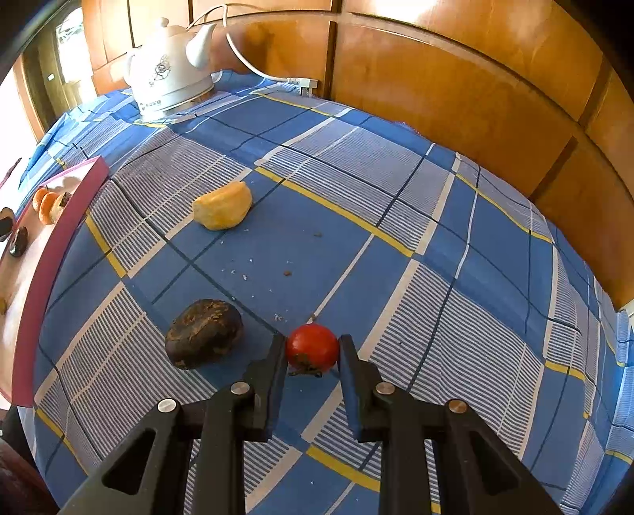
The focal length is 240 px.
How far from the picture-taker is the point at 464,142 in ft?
0.890

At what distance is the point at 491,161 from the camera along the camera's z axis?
262 millimetres

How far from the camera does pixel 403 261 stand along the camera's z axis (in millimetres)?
178

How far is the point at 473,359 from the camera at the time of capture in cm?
14.3

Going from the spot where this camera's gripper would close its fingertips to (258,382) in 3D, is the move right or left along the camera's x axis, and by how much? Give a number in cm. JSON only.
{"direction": "left", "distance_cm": 2.1}

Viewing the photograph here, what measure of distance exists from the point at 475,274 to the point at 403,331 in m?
0.093

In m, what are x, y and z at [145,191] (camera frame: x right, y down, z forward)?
(-0.169, -0.087, 0.195)

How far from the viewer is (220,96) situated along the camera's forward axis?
32.5cm

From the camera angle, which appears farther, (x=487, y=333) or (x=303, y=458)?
(x=487, y=333)

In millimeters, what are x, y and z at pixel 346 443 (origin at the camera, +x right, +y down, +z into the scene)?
(20, 96, 115)

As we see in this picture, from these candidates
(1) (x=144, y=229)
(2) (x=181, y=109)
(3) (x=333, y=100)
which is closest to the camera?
(1) (x=144, y=229)

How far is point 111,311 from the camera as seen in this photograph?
5.45 inches

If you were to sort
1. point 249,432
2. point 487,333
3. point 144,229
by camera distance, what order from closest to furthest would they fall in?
point 249,432, point 487,333, point 144,229

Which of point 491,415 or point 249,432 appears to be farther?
point 491,415

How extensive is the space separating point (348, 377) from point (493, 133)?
37.4 cm

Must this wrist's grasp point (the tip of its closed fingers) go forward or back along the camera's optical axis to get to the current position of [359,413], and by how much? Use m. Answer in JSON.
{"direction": "back", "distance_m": 0.060}

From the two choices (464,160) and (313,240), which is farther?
(464,160)

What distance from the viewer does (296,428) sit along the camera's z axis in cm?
11.9

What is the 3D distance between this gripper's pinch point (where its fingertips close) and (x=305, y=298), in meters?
0.038

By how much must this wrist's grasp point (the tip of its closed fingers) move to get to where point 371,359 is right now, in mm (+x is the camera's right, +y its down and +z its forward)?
(36, 15, 13)

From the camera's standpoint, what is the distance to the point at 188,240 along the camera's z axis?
17.4cm

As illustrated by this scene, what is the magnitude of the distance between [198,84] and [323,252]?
0.382 m

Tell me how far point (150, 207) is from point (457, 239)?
28.9cm

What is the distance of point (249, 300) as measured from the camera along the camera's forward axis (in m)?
0.156

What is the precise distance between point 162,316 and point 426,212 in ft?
0.773

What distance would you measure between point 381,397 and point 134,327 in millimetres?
162

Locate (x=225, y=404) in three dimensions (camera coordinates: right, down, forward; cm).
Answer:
(-2.8, 4.1, 6.8)
